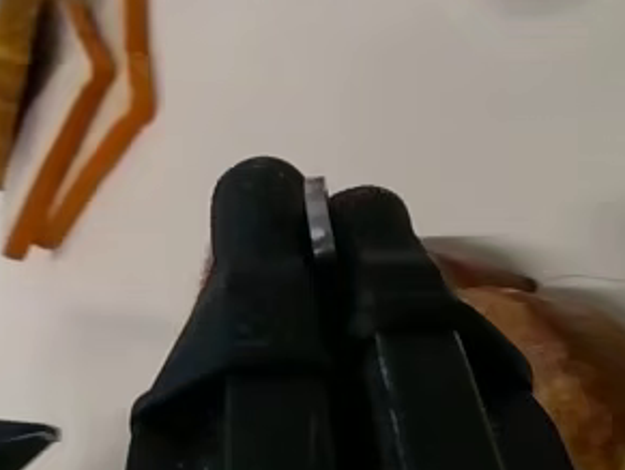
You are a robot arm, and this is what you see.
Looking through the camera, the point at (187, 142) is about 30.6 centimetres away.
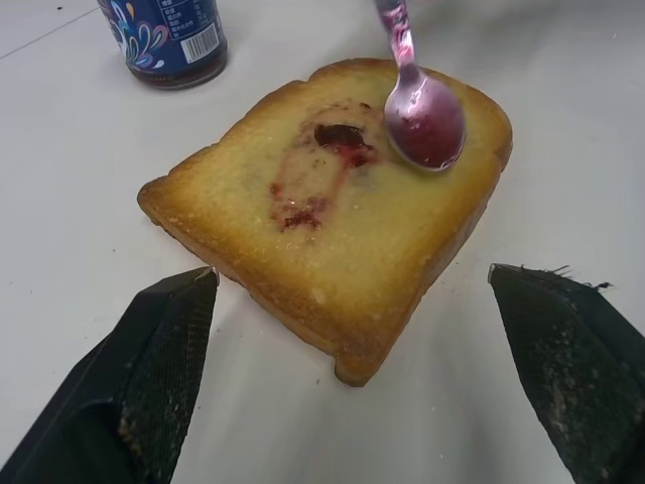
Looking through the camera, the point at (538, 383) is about 8.1 centimetres away.
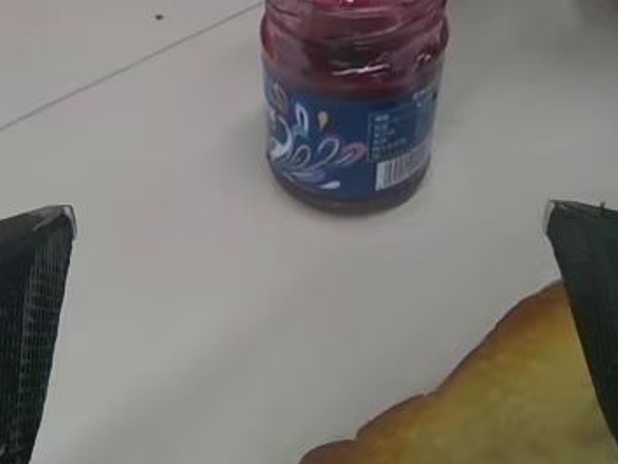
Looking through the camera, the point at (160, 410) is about 18.9 centimetres away.
